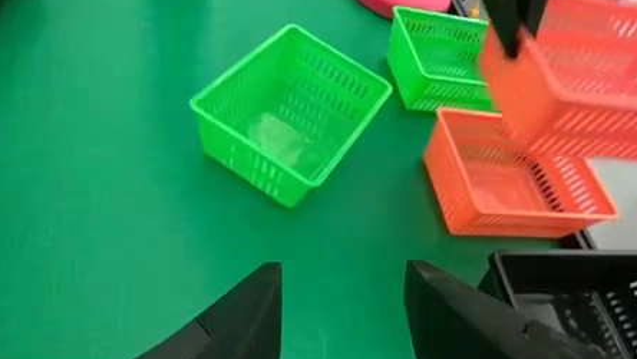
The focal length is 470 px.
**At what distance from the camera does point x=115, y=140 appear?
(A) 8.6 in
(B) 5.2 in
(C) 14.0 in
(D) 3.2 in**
C

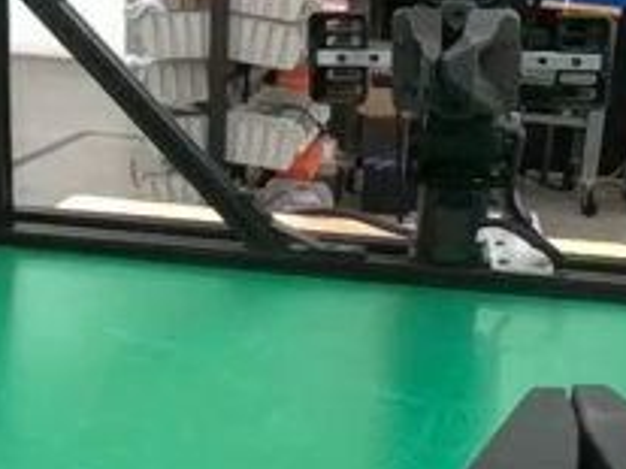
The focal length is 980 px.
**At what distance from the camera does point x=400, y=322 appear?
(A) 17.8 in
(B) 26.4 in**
B

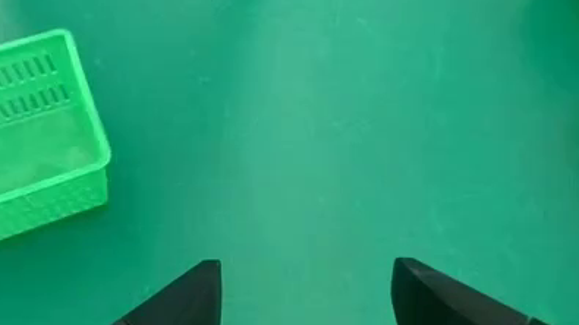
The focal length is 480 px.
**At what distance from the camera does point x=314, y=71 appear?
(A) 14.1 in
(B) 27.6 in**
A

